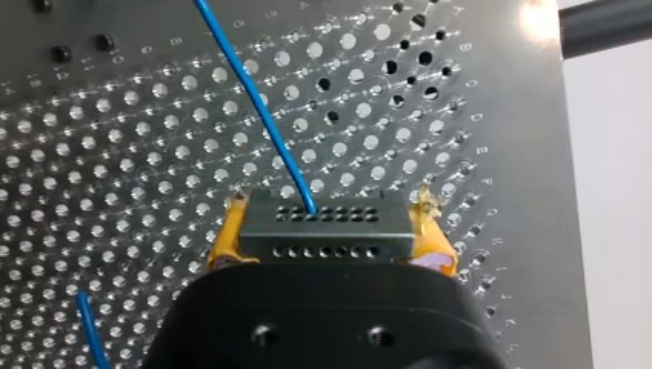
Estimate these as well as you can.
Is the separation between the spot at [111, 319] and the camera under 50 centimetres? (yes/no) yes
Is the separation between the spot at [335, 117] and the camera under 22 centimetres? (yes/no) no
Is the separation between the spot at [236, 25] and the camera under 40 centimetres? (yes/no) yes
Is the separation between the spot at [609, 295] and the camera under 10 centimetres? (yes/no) no
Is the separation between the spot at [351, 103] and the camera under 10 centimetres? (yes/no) no
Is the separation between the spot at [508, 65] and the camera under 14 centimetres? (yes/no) no
